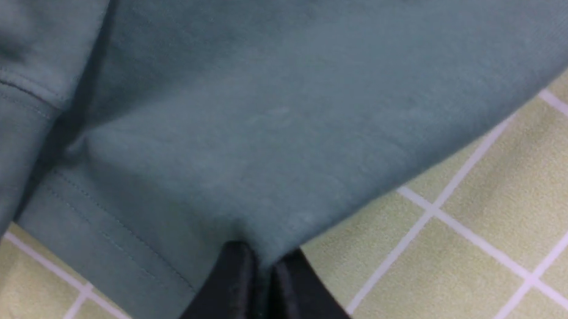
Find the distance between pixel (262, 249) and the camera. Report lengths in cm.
Estimated at 11.2 cm.
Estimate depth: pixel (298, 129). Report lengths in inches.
About 5.7 in.
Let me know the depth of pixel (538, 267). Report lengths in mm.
Pixel (538, 267) sits about 181 mm away.
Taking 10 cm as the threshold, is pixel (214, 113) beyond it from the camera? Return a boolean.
true
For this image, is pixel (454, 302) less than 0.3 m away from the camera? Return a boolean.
true
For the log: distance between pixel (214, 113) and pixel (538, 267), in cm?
I get 11.4 cm.
